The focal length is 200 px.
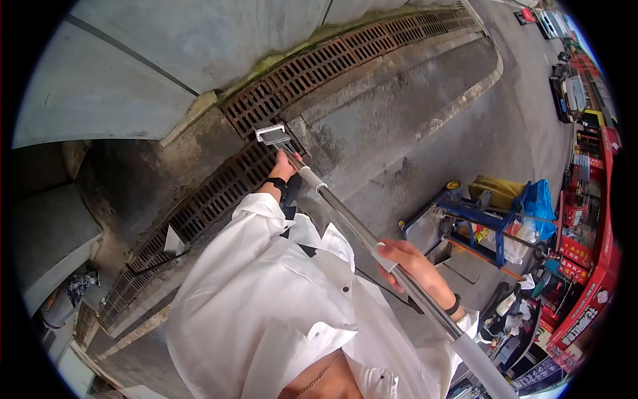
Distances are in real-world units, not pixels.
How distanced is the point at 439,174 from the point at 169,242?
2.81 m

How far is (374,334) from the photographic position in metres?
0.27

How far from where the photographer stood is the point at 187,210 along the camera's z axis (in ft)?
5.02

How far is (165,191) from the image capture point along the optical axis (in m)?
1.43

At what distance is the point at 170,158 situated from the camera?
1342 millimetres

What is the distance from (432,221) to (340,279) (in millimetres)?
1839

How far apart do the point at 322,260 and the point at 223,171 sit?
138.5cm

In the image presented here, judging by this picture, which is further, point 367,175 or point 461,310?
point 367,175

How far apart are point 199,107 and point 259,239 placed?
1.33 meters

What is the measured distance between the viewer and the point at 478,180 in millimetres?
1624

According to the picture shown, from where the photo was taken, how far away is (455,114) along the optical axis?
5.684 feet

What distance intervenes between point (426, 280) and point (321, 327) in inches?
7.79

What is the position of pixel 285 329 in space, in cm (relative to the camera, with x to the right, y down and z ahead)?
(-3.1, 13.3, 17.5)

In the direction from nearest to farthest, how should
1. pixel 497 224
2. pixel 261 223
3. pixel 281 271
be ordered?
pixel 281 271
pixel 261 223
pixel 497 224

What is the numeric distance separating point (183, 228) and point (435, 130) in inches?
102.95

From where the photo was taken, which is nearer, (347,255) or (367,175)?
(347,255)

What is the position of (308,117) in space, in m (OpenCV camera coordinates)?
(-0.064, -0.637, 1.504)

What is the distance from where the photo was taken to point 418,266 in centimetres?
27.9

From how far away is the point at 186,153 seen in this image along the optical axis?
1356 millimetres

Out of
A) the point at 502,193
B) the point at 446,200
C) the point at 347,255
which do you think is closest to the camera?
the point at 347,255

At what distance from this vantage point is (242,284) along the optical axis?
22.8 centimetres

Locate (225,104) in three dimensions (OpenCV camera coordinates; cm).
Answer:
(-74.3, -77.1, 140.9)

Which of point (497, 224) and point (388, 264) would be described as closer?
point (388, 264)
